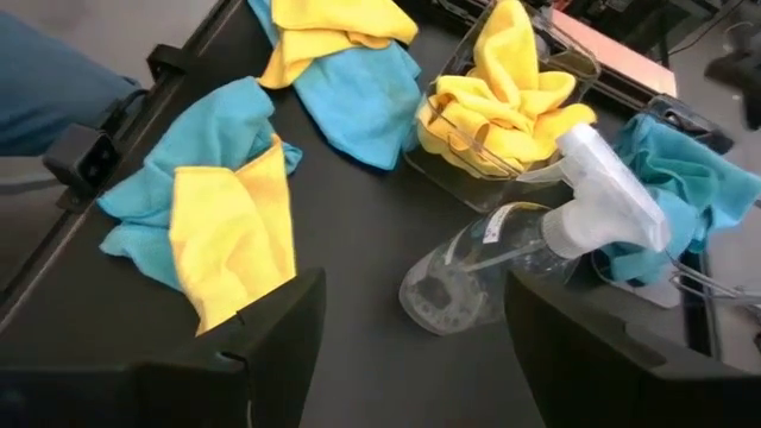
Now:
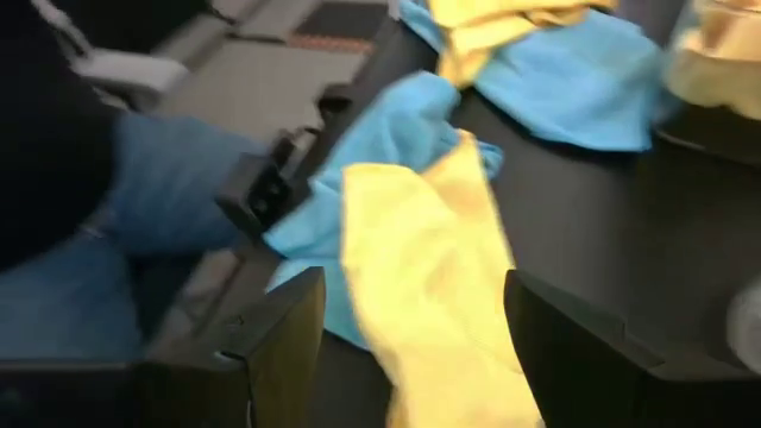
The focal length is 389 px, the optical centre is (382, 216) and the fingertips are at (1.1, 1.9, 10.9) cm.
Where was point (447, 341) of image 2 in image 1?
[236, 296]
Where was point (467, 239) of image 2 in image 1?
[263, 224]
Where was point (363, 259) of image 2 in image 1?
[187, 237]
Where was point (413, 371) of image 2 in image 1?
[212, 311]
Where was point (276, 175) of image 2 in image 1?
[108, 144]
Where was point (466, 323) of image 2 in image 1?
[250, 286]
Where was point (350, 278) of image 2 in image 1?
[176, 248]
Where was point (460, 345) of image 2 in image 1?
[244, 298]
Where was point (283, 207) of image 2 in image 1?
[114, 172]
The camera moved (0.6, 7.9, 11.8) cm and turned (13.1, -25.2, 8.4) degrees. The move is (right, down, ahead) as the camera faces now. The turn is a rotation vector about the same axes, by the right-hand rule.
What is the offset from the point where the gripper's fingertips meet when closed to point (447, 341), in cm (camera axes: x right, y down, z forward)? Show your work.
In image 1: (236, 296)
Lens distortion: small
With the camera's turn undone = (236, 296) rotated by (-13.1, 25.2, -8.4) degrees = (430, 397)
Disparity in y = 397 - 341 = 56 px
Pixels from centre = 397 - 216 = 181 px
Depth = (focal length × move down - pixels from centre × move ahead) / disparity = (389 × 7.9 - 181 × 11.8) / 56 = (3073.1 - 2135.8) / 56 = 937.3 / 56 = 16.7 cm
Right of the camera = (x - centre x) × depth / focal length = (447 - 382) × 16.7 / 389 = 2.8 cm
Down from the camera = (y - centre y) × depth / focal length = (341 - 216) × 16.7 / 389 = 5.4 cm
From the fingertips = (right, down, depth) - fingertips = (2.8, 5.4, 16.7) - (1.1, 1.9, 10.9) = (1.7, 3.5, 5.8) cm
If I closed now, would that point be between the fingertips? no
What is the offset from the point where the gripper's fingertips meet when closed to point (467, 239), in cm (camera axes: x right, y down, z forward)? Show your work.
In image 1: (263, 224)
Lens distortion: small
With the camera's turn undone = (263, 224) rotated by (-13.1, 25.2, -8.4) degrees = (446, 319)
Disparity in y = 319 - 239 = 80 px
Pixels from centre = 319 - 216 = 103 px
Depth = (focal length × move down - pixels from centre × move ahead) / disparity = (389 × 7.9 - 103 × 11.8) / 80 = (3073.1 - 1215.4) / 80 = 1857.7 / 80 = 23.2 cm
Right of the camera = (x - centre x) × depth / focal length = (467 - 382) × 23.2 / 389 = 5.1 cm
Down from the camera = (y - centre y) × depth / focal length = (239 - 216) × 23.2 / 389 = 1.4 cm
From the fingertips = (right, down, depth) - fingertips = (5.1, 1.4, 23.2) - (1.1, 1.9, 10.9) = (4.0, -0.5, 12.3) cm
If I closed now, would that point be between the fingertips? no
